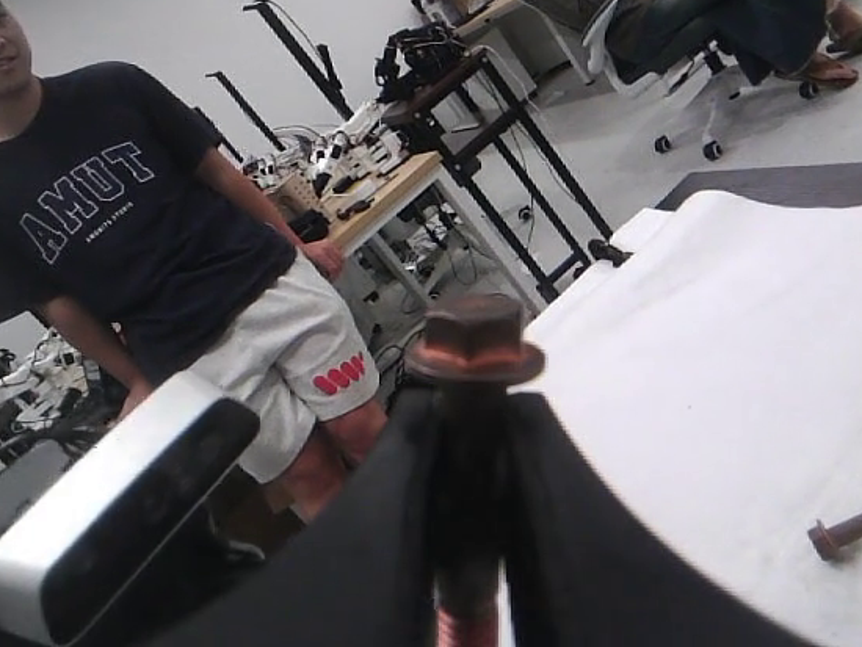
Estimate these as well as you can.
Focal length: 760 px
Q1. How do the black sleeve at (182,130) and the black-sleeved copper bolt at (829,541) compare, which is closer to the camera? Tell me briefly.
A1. The black-sleeved copper bolt is nearer.

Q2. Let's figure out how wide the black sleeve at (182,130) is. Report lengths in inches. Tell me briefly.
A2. Just about 3.1 in.

